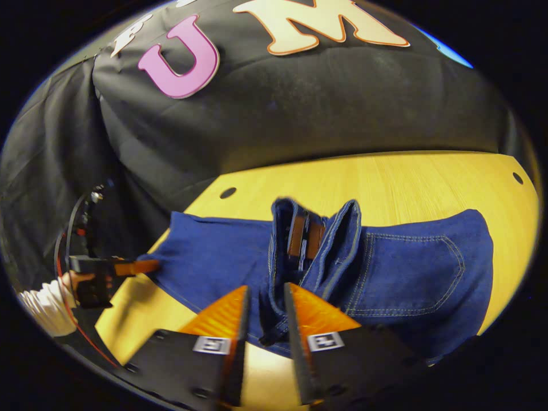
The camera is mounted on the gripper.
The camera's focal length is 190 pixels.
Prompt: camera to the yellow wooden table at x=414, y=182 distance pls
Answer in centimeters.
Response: 26.1 centimeters

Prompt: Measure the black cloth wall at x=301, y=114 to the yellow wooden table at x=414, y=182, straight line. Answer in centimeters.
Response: 29.6 centimeters

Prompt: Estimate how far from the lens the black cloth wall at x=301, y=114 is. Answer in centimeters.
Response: 37.7 centimeters

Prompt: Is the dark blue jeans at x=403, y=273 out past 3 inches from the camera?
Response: Yes

